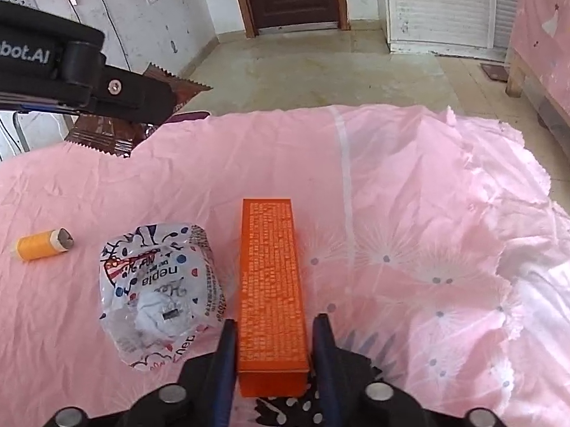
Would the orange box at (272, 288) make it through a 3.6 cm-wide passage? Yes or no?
yes
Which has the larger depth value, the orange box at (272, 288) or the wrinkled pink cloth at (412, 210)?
The wrinkled pink cloth is the farther one.
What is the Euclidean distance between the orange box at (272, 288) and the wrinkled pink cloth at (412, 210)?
Around 94 mm, point to point.
